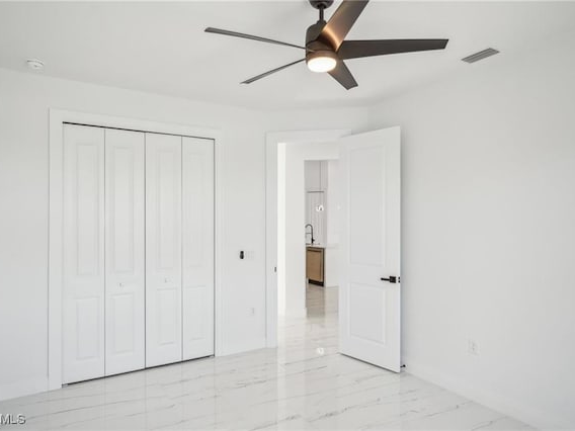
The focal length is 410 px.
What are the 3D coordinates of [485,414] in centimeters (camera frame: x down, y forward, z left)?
(146, 303, -146)

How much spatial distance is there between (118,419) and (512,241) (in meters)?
3.13

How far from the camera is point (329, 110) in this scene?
4422 millimetres

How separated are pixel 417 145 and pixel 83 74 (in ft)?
9.78

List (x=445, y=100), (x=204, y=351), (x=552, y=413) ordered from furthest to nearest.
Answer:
(x=204, y=351) → (x=445, y=100) → (x=552, y=413)

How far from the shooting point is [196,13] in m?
2.36

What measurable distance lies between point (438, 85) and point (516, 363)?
91.1 inches

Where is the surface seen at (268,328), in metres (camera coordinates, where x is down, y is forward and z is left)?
(1.26, 4.53, 0.21)

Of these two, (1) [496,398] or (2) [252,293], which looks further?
(2) [252,293]

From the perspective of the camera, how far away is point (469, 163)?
334 cm

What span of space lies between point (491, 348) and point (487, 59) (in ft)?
7.16

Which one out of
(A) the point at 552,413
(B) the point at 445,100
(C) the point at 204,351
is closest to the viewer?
(A) the point at 552,413

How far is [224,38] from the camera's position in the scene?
2.68m

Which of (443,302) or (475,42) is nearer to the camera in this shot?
(475,42)

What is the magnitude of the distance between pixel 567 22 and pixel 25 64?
3766 millimetres

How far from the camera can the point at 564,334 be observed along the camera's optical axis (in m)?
2.69

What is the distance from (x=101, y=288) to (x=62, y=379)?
80 cm

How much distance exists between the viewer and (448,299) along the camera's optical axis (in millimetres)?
3515

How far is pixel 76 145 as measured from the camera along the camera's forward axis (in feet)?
11.5

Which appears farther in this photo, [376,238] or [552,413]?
[376,238]

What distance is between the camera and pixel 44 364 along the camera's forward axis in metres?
3.32

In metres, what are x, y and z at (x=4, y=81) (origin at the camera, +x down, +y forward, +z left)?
(-1.07, 3.19, 2.25)

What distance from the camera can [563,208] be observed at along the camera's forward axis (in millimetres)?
2698
